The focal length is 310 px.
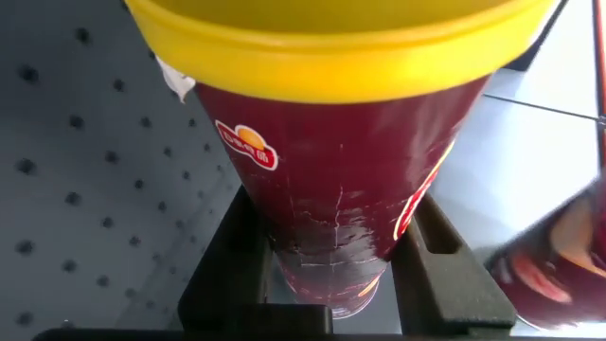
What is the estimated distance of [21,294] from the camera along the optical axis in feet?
0.432

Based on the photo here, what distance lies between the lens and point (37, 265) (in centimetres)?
13.5

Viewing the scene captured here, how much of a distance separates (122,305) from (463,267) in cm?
19.2

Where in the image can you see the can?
[341,180]

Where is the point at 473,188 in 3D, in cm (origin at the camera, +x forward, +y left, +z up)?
(28.4, -16.1, -1.4)

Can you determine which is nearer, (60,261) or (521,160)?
(60,261)

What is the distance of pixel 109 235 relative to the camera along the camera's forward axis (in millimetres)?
164

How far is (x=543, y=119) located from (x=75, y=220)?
0.419 meters

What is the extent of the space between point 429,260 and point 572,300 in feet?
0.567

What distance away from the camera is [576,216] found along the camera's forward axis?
16.7 centimetres

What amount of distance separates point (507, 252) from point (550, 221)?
0.170ft

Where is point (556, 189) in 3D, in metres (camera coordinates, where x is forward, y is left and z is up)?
(0.276, -0.233, -0.015)

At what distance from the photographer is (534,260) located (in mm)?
196

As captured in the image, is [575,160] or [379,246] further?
[575,160]

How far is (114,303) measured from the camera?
0.583 feet

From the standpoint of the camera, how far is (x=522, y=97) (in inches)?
13.76

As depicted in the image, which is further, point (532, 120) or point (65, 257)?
point (532, 120)

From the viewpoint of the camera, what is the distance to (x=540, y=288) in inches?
7.67
